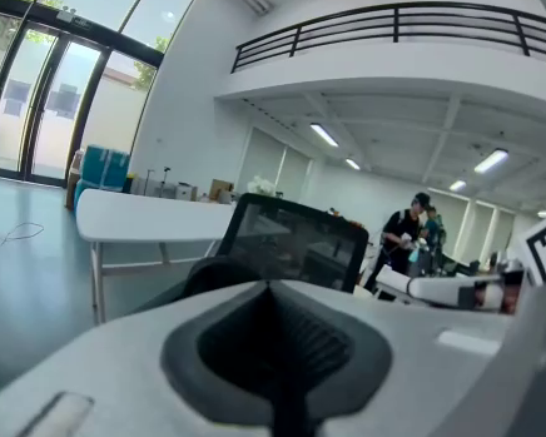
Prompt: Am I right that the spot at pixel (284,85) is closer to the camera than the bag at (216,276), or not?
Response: no

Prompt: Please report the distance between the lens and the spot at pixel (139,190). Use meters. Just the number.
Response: 2.609

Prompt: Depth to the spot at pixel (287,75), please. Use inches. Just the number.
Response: 83.5

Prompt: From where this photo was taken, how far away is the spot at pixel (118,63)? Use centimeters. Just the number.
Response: 192.2

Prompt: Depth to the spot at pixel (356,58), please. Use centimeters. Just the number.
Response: 153.7

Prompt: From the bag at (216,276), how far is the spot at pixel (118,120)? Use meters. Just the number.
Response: 3.614

